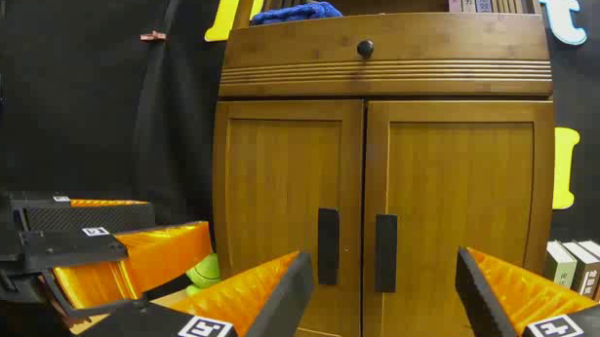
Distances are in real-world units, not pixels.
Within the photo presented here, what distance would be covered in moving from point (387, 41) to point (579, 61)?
2.801 feet

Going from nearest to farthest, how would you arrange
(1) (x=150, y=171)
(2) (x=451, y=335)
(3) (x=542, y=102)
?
1. (3) (x=542, y=102)
2. (2) (x=451, y=335)
3. (1) (x=150, y=171)

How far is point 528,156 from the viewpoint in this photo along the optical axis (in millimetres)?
348

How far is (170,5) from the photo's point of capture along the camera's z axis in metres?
1.105

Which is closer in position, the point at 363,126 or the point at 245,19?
the point at 363,126

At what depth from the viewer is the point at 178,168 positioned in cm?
108.9

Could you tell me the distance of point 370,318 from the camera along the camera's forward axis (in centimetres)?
48.1

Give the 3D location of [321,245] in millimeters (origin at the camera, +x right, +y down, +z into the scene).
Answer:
(27, 133, 462)

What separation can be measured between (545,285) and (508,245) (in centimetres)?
35.8

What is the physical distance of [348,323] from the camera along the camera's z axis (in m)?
0.502

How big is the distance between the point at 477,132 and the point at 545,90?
0.421 ft

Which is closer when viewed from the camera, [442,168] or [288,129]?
[442,168]

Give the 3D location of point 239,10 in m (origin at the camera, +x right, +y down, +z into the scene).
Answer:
(-0.147, -0.360, 0.571)

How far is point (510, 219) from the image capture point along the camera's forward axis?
0.368 m

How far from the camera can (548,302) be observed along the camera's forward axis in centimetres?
7.6

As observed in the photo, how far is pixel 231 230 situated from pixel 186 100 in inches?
27.41

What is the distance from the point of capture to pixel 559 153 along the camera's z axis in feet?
2.518
